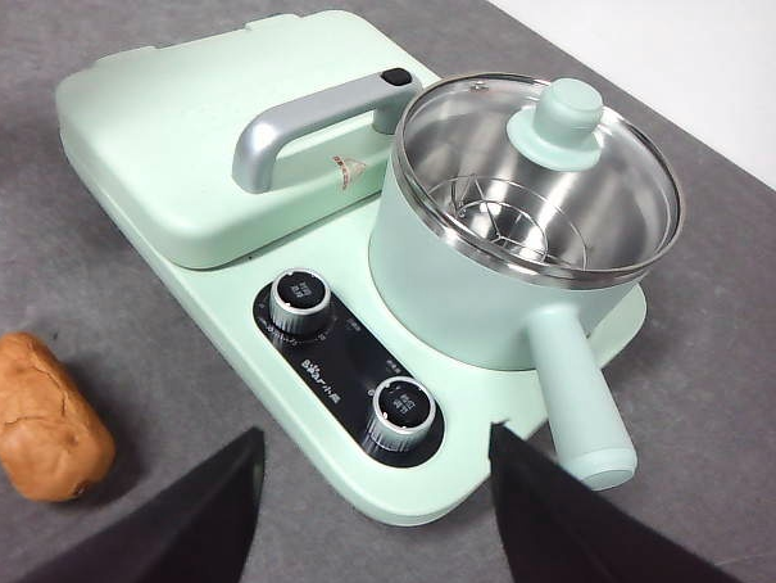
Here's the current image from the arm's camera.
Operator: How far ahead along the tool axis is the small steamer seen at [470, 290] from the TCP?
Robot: Only counting the approach direction, the small steamer seen at [470, 290] is forward of the fingertip plane by 16.9 cm.
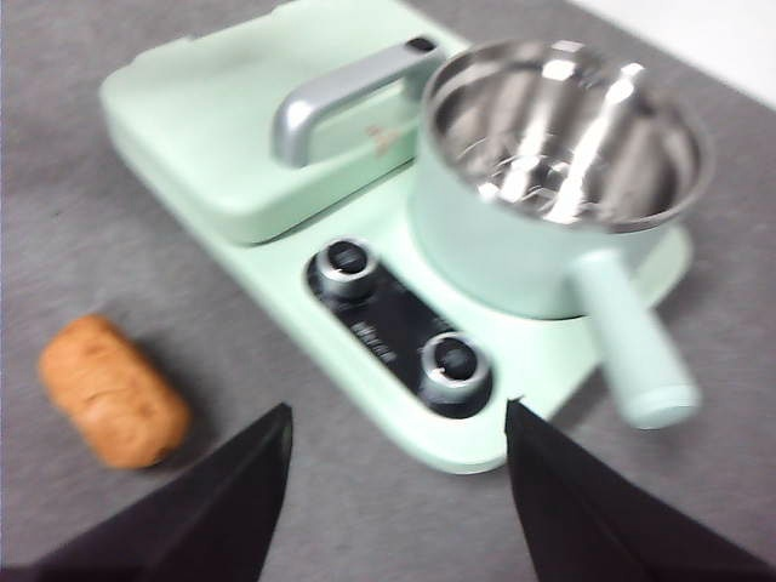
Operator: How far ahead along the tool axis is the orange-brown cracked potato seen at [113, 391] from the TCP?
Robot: Only counting the approach direction, the orange-brown cracked potato seen at [113, 391] is forward of the fingertip plane by 14.2 cm.
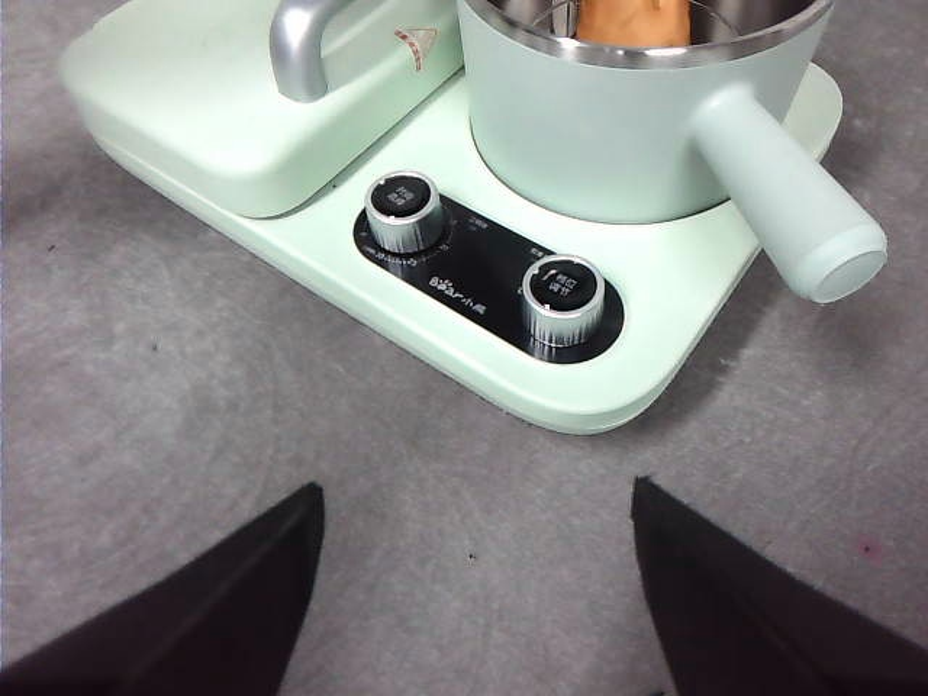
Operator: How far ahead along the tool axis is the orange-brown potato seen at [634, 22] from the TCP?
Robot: Only counting the approach direction, the orange-brown potato seen at [634, 22] is forward of the fingertip plane by 24.9 cm.
